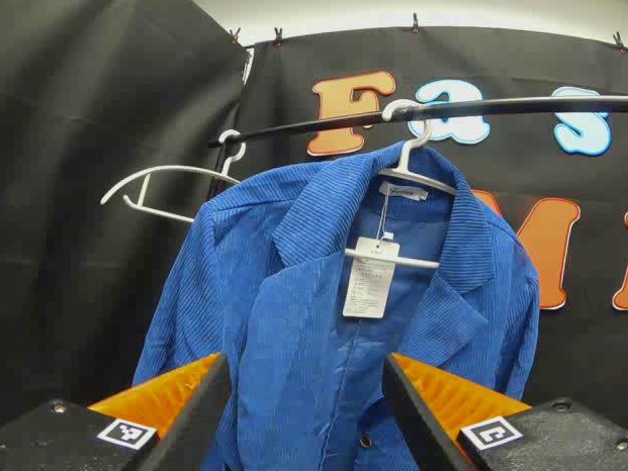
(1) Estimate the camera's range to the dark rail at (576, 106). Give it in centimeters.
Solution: Looks like 20.8 centimeters.
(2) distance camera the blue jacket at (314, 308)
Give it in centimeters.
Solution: About 26.1 centimeters from the camera.
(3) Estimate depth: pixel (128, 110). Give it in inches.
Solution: Its depth is about 26.8 inches.
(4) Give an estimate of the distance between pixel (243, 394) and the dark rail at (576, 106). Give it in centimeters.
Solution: I get 42.9 centimeters.
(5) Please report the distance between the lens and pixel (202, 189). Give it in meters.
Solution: The depth is 0.982 meters.
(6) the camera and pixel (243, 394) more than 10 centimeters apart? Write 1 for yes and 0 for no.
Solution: 1
